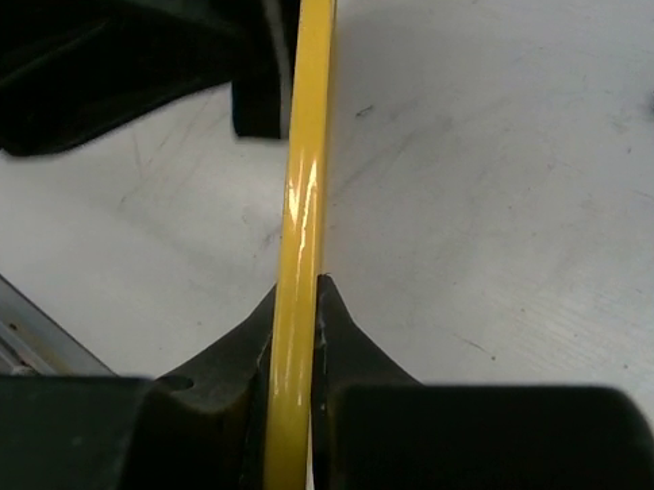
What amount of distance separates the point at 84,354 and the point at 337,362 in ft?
1.346

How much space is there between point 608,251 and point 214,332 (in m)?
0.275

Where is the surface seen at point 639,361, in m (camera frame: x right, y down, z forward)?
(0.179, 0.066, 0.301)

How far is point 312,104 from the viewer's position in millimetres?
97

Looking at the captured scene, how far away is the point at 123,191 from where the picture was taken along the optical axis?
0.469 meters

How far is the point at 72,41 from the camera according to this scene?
120 mm

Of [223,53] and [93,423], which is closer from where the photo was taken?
[93,423]

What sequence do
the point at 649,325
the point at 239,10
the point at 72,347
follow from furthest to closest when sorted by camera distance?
the point at 72,347, the point at 649,325, the point at 239,10

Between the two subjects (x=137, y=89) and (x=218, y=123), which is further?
(x=218, y=123)

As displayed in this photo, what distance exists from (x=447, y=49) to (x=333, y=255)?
0.181m

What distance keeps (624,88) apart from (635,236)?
0.104 metres

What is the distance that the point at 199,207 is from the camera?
0.436 m

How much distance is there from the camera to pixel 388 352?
351 mm

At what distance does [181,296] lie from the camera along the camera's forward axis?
0.418m

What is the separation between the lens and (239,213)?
0.420 m

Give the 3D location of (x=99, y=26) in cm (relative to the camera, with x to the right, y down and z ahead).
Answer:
(-5.1, -4.9, 11.6)

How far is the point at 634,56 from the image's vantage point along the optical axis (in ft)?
1.149

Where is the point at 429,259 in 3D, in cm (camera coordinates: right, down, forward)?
(6.9, 1.0, 35.9)

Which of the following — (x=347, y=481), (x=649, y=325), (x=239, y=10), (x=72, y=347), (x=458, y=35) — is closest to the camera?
(x=347, y=481)

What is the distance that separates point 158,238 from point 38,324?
137 millimetres

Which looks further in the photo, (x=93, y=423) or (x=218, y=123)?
(x=218, y=123)

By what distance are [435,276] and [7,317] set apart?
384 mm

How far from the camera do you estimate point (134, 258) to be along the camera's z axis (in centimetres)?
44.4
